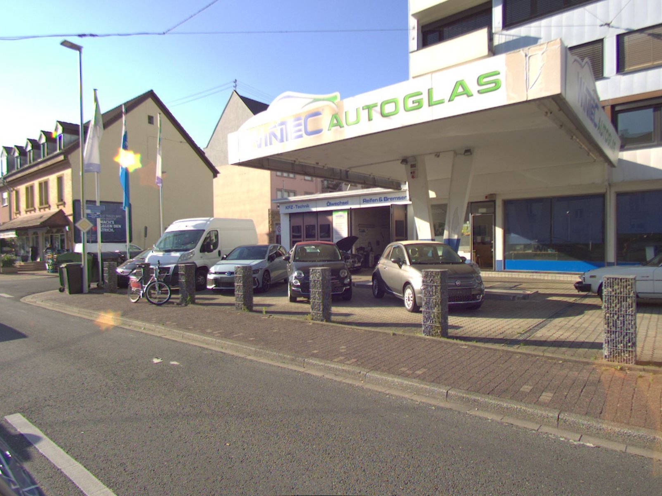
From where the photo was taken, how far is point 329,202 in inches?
892

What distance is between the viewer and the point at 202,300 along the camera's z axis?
11389mm

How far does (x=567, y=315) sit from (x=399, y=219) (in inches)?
467

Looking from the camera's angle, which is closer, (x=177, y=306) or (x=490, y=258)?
(x=177, y=306)

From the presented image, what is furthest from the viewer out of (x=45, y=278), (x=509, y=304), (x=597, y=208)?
(x=45, y=278)

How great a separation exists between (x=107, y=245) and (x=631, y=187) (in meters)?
26.5

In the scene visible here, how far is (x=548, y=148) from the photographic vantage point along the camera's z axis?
1170 centimetres

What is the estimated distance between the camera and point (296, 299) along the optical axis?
10283 mm

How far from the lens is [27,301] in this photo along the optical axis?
13.2 meters

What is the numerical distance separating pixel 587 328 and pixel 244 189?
130 feet

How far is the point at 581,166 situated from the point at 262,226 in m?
31.4

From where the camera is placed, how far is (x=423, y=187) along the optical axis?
40.5ft

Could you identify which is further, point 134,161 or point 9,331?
point 134,161

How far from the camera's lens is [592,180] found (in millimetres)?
14051

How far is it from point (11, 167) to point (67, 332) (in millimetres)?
39304

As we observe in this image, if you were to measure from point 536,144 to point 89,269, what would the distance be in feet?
54.0

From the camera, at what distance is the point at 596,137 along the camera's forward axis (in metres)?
9.16

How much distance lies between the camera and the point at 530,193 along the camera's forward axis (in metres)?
15.9

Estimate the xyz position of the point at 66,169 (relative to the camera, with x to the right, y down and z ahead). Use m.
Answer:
(-17.78, -5.16, 27.49)

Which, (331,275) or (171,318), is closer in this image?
(331,275)

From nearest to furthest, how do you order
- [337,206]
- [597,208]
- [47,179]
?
[597,208] → [337,206] → [47,179]

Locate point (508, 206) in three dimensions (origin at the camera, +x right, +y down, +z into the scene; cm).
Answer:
(702, -162, 1641)

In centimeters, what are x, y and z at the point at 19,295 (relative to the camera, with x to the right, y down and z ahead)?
(-1200, 177, 1572)
